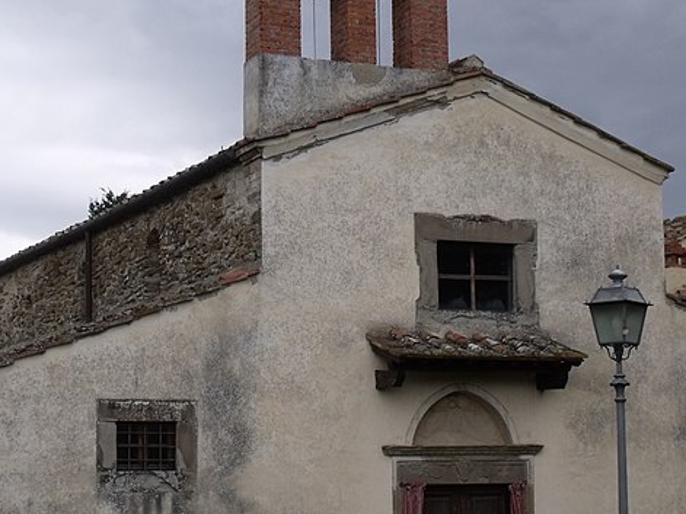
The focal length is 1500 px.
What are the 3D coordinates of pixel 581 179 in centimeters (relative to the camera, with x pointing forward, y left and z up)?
(1900, -304, 98)

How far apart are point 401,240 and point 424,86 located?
196cm

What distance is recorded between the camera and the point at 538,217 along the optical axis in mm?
18669

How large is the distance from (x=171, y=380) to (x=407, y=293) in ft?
10.3

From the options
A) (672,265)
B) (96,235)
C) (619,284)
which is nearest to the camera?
(619,284)

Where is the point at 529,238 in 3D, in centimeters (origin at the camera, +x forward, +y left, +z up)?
(1856, -231, 23)

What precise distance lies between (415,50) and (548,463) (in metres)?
5.57

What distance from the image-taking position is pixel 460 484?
1789 cm

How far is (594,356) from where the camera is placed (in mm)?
18643

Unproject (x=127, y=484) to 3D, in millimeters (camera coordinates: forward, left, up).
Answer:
(16075, 2287, -2409)

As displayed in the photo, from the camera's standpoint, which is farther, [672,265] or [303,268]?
[672,265]

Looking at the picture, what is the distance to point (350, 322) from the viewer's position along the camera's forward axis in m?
17.5

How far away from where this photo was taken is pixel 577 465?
18370 millimetres

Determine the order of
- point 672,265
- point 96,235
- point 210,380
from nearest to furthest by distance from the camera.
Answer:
point 210,380
point 96,235
point 672,265

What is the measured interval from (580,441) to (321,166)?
4.65m

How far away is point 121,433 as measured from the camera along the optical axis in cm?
1620

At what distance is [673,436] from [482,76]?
5.12m

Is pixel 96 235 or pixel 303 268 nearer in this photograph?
pixel 303 268

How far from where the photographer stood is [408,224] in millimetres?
17986

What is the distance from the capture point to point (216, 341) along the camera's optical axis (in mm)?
16720

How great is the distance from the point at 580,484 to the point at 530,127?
14.6 ft

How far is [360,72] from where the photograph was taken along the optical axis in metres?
19.0
